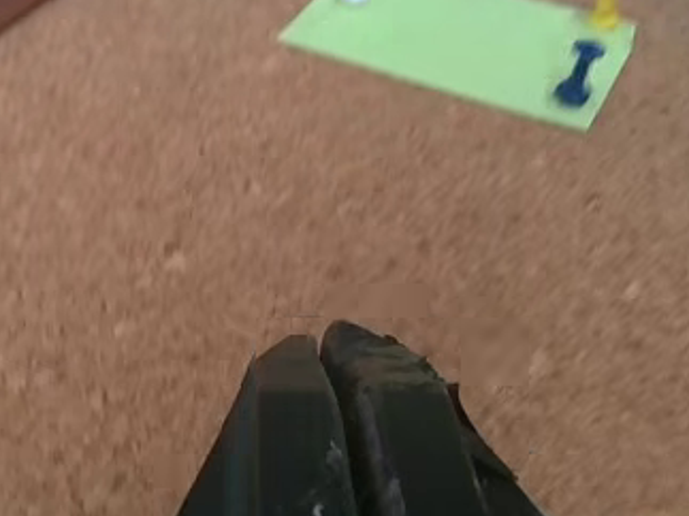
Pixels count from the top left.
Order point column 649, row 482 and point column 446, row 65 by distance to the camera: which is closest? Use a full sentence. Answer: Of point column 649, row 482 and point column 446, row 65, the camera is closer to point column 649, row 482.
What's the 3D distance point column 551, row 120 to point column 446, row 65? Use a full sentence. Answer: The actual distance between point column 551, row 120 and point column 446, row 65 is close to 0.029 m.
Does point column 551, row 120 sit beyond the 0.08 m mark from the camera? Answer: Yes.
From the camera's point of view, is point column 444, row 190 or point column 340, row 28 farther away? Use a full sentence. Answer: Measured from the camera, the farther of point column 340, row 28 and point column 444, row 190 is point column 340, row 28.
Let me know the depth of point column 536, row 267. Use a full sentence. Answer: The picture puts point column 536, row 267 at a depth of 0.154 m.
